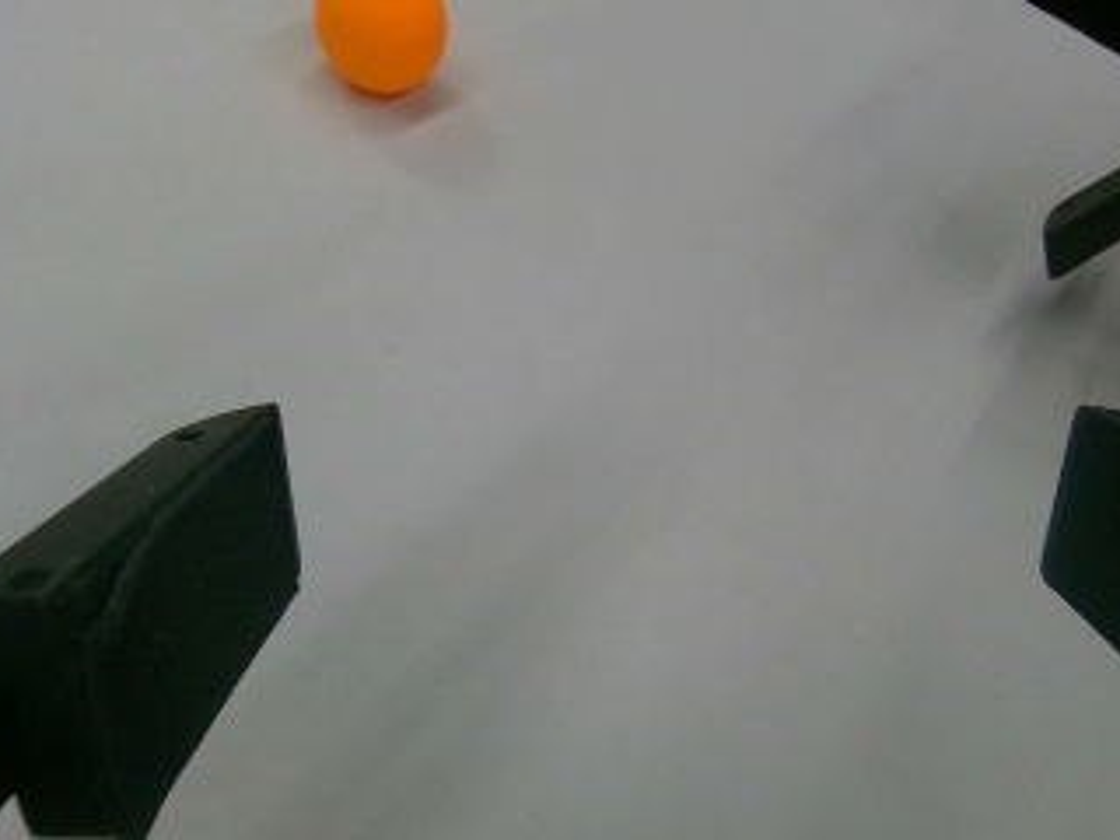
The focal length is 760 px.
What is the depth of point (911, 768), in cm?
17.3
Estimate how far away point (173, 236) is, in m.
0.202
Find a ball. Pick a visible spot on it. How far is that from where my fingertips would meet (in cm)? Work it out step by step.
Where the fingertips would meet: pixel (656, 433), depth: about 11.2 cm
Ball: pixel (383, 43), depth: about 22.6 cm
Ahead = object depth - fingertip depth = 22.6 - 11.2 = 11.4 cm
Right of the fingertips: about -7.1 cm
Down from the fingertips: about -11.5 cm
Straight-line distance = sqrt(ahead^2 + right^2 + down^2) = sqrt(11.4^2 + (-7.1)^2 + (-11.5)^2) = 17.7 cm
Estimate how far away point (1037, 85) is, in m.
0.351
